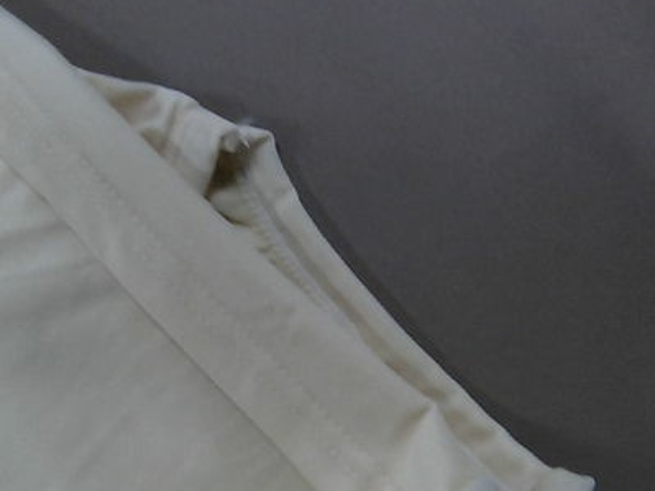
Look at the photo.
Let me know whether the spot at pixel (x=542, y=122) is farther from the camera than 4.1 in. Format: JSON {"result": true}
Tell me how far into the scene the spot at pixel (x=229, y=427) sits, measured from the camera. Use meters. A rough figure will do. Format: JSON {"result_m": 0.23}
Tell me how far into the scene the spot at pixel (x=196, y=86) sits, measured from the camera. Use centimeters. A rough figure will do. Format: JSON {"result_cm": 25}
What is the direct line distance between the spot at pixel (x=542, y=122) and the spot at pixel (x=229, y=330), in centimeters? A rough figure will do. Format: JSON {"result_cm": 11}
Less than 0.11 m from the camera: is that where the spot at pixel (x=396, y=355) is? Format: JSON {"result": false}
